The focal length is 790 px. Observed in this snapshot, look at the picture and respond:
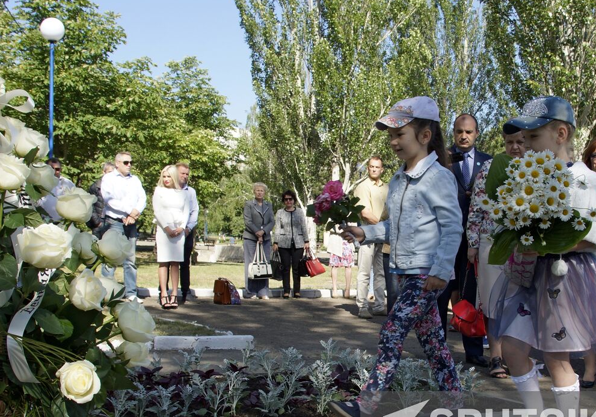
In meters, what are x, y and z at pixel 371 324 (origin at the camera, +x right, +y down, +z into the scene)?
(1.06, 1.68, 11.32)

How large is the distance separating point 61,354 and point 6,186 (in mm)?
729

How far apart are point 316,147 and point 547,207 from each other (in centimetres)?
3093

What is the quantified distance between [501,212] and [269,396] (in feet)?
6.77

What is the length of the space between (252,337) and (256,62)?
27.5m

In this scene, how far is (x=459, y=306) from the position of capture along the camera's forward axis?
6884mm

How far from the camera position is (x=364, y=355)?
6298mm

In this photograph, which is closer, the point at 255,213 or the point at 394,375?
the point at 394,375

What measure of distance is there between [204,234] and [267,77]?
1275 inches

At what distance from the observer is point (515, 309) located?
451cm

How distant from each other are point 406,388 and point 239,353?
285 centimetres

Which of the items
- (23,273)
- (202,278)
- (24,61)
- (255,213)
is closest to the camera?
(23,273)

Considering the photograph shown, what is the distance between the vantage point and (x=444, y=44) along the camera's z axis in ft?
126

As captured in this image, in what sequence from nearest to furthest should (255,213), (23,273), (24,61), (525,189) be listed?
1. (23,273)
2. (525,189)
3. (255,213)
4. (24,61)

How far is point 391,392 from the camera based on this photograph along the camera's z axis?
553 centimetres

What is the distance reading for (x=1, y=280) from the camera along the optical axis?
3.32 meters

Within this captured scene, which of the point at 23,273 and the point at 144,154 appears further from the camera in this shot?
the point at 144,154

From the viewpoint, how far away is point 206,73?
146ft

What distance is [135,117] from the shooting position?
29.4 meters

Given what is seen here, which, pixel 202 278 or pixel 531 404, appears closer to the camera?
pixel 531 404

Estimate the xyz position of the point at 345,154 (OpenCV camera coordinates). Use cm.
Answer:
(208, -237, 3439)

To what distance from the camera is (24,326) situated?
10.6 ft

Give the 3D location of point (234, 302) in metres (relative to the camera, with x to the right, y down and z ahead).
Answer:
(-1.11, 1.64, 13.79)
